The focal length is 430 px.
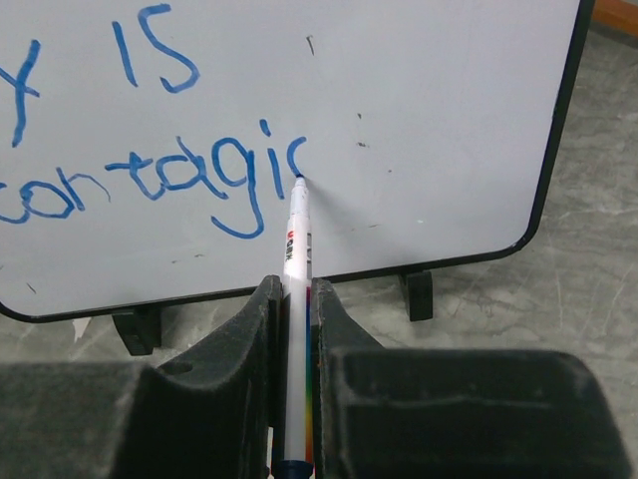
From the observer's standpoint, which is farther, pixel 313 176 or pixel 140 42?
pixel 313 176

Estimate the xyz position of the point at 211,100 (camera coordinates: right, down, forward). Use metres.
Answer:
(-0.043, -0.055, 0.171)

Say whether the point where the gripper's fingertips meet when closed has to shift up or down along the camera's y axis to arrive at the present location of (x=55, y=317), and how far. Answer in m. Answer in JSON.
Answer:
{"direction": "down", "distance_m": 0.027}

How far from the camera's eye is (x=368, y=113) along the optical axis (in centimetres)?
17.8

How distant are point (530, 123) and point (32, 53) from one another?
0.20 meters

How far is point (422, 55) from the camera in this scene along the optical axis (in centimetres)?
16.6

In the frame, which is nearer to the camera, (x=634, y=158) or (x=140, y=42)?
(x=140, y=42)

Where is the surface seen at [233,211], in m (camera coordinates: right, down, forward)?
(-0.041, -0.014, 0.206)

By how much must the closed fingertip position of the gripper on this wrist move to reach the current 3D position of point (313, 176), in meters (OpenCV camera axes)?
(0.004, -0.047, 0.047)

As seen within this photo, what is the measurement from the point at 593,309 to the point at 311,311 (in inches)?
7.93

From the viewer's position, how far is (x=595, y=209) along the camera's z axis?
0.27 metres

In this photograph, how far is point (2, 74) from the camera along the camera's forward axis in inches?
6.52

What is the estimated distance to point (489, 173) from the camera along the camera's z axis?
204 millimetres

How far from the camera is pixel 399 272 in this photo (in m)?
0.24

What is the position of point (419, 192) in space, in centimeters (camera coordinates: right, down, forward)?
(4.8, -2.3, 20.6)

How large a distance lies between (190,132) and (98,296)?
0.384 ft

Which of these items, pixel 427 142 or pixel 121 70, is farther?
pixel 427 142

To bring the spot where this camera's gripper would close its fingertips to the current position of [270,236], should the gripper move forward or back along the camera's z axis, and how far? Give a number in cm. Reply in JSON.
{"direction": "forward", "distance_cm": 6.7}

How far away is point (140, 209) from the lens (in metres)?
0.20

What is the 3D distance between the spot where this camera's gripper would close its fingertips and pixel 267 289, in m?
0.02

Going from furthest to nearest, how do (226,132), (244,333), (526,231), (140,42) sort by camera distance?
1. (526,231)
2. (226,132)
3. (140,42)
4. (244,333)

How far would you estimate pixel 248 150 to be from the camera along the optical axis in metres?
0.19

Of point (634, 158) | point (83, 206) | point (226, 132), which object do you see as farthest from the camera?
point (634, 158)

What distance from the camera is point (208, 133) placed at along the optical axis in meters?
0.18

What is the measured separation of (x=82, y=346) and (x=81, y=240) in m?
0.08

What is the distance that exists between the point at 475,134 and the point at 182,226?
14.2 cm

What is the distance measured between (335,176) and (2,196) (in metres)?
0.15
